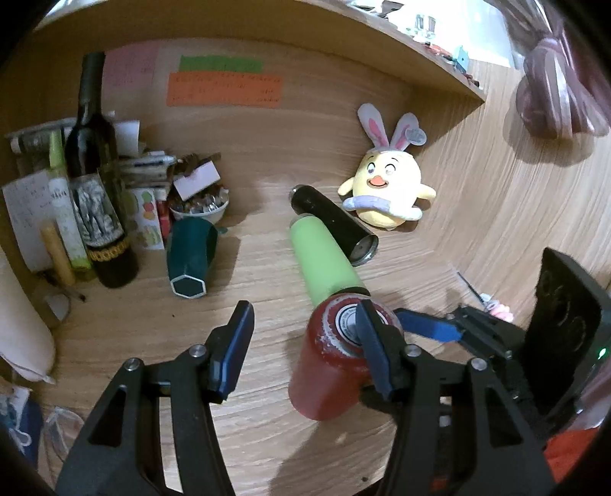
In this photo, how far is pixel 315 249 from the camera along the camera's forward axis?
12.19 inches

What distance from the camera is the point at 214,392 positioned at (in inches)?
2.50

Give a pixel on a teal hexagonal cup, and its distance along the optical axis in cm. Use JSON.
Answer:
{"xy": [191, 263], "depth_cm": 24.9}

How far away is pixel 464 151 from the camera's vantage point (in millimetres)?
375

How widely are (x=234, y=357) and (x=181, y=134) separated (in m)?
0.409

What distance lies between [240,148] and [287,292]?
0.944ft

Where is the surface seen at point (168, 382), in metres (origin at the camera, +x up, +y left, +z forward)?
(-0.048, 0.048, 0.062)

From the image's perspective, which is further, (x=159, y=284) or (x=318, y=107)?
(x=318, y=107)

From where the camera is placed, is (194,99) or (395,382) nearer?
(395,382)

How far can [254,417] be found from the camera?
17.2 centimetres

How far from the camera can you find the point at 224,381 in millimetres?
68

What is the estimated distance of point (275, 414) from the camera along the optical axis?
0.178m

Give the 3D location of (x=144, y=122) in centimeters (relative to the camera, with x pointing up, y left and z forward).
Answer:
(21.8, 28.1, 29.6)

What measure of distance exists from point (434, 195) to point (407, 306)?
24.0 centimetres

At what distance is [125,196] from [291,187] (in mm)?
350

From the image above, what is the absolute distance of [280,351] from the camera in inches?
9.45

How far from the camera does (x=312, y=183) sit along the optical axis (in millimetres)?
533

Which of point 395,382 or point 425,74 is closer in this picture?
point 395,382
